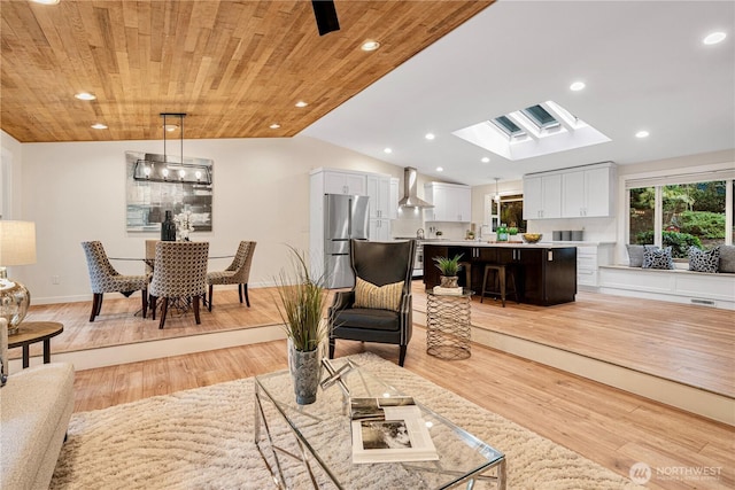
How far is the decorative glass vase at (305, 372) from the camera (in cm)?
170.9
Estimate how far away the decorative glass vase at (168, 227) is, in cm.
451.2
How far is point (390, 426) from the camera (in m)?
1.41
